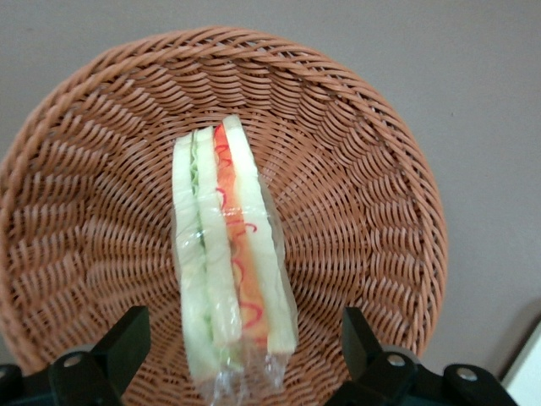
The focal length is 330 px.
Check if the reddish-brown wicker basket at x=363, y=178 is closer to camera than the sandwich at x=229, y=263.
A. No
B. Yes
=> A. No
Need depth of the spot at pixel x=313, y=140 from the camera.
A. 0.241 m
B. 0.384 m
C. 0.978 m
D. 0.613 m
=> A. 0.241 m
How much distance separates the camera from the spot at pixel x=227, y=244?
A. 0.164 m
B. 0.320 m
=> A. 0.164 m
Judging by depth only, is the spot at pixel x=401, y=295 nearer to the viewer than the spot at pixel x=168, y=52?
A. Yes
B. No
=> B. No
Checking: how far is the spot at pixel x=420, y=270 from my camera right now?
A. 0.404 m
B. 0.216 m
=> B. 0.216 m
